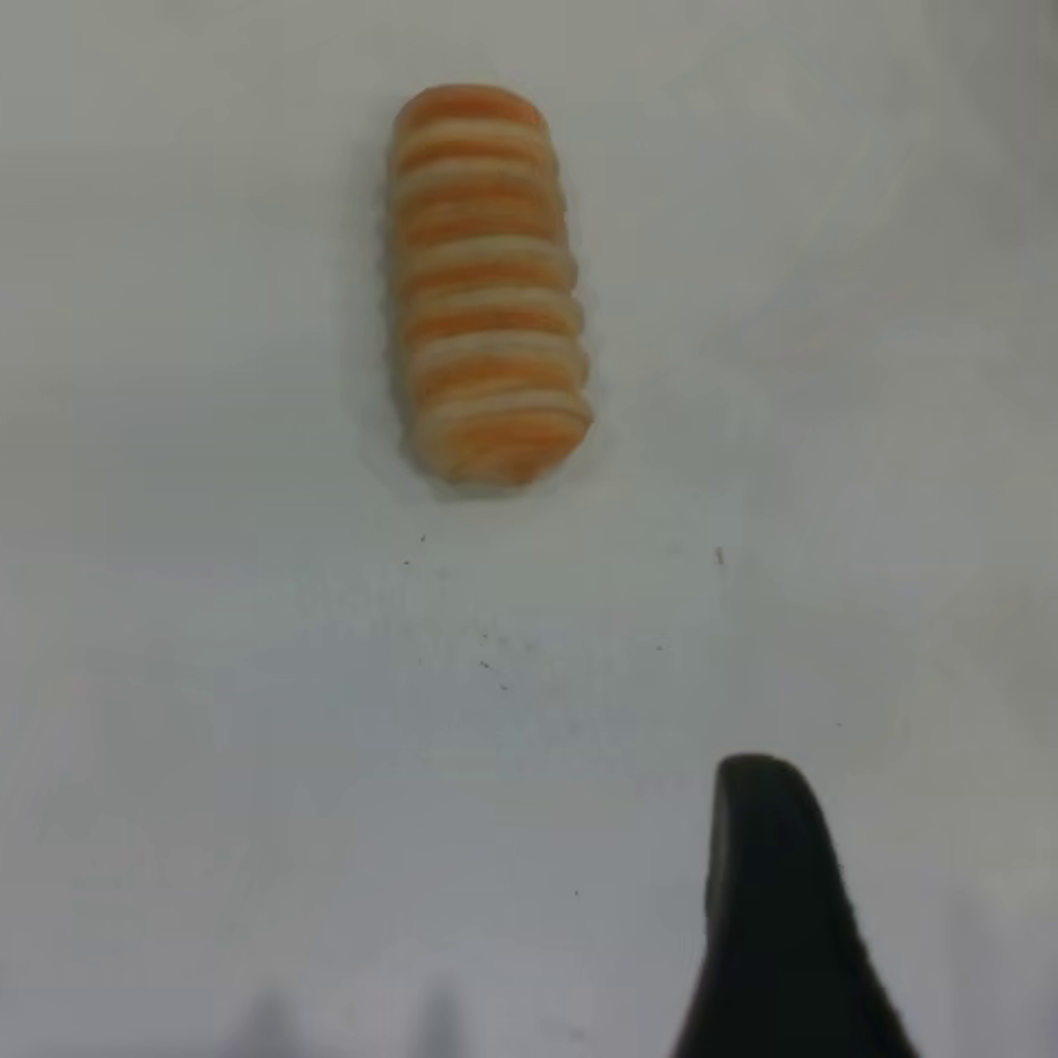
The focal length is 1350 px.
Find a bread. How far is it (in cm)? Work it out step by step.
Pixel: (492, 364)
Endpoints: (392, 292), (574, 277)
Apparent size = sqrt((574 - 392)^2 + (292 - 277)^2) = 183 px
Actual size ≈ 6.2 cm
Depth = focal length * actual size / apparent size = 1350 * 6.2 / 183 = 45.7 cm
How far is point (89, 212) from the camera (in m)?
0.471
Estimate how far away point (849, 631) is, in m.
0.467
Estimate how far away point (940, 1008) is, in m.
0.426
